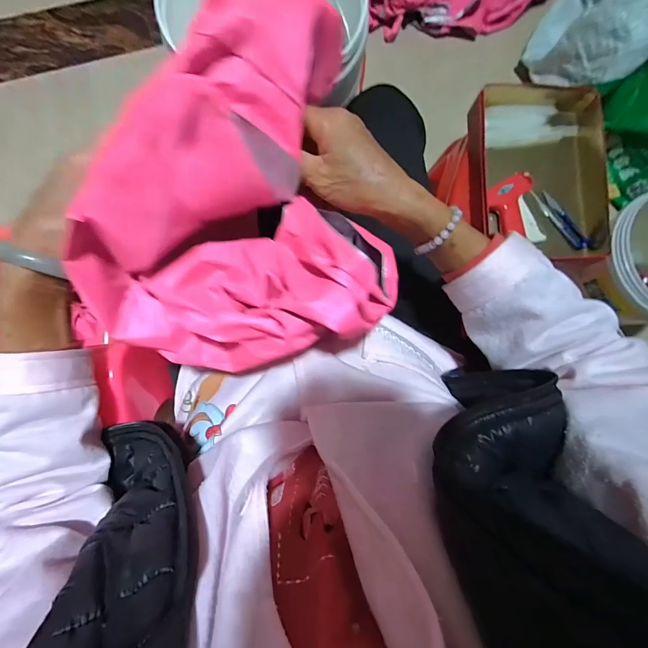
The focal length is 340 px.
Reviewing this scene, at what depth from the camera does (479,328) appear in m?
0.317

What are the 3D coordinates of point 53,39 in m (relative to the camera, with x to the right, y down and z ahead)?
(-0.703, -0.740, 0.893)

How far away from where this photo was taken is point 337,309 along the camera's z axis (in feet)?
0.693

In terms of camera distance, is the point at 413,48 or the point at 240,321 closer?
the point at 240,321

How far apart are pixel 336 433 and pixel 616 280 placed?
0.689m

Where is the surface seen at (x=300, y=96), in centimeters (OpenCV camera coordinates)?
(-1.7, -17.0, 25.6)

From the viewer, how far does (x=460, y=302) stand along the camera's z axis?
0.315 meters

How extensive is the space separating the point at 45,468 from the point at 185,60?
30.5 cm

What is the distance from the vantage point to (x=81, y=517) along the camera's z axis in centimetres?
25.3

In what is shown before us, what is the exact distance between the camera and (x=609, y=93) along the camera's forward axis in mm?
773

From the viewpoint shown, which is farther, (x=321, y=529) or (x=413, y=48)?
(x=413, y=48)

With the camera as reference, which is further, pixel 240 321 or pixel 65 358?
pixel 65 358

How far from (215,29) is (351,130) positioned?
0.356 feet

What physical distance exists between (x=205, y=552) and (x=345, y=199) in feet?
0.833

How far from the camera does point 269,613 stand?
0.156 m

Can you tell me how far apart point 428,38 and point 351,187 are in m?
0.964

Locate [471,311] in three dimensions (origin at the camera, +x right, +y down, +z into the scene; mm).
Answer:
(132, -11, 307)

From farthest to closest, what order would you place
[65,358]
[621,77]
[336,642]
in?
[621,77], [65,358], [336,642]

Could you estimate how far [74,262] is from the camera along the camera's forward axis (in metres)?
0.236

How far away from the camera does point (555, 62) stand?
782 millimetres

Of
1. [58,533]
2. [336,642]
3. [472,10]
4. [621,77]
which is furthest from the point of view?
[472,10]

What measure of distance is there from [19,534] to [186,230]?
0.234 metres

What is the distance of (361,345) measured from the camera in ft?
1.027
